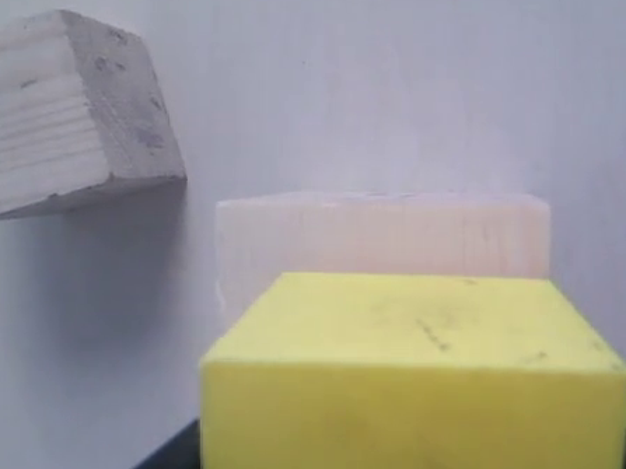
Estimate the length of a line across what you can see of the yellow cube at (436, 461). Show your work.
Physical size ~ 5.6 cm
Opposite edges: (202, 461), (622, 461)
Size in the image = 622 - 202 = 420 px
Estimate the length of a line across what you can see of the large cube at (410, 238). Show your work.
Physical size ~ 7.7 cm
Opposite edges: (217, 266), (551, 219)
Size in the image = sqrt((551 - 217)**2 + (266 - 219)**2) = 337 px
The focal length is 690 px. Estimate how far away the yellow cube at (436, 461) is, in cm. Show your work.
Depth = focal length * physical size / size in the image = 690 * 5.6 / 420 = 9.2 cm
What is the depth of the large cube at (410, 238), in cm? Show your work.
Depth = focal length * physical size / size in the image = 690 * 7.7 / 337 = 15.8 cm
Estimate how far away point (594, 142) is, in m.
0.225
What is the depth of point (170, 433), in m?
0.256
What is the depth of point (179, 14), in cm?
23.1
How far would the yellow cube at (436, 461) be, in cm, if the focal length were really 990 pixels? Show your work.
Depth = focal length * physical size / size in the image = 990 * 5.6 / 420 = 13.2 cm
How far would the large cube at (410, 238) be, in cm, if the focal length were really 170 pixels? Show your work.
Depth = focal length * physical size / size in the image = 170 * 7.7 / 337 = 3.9 cm
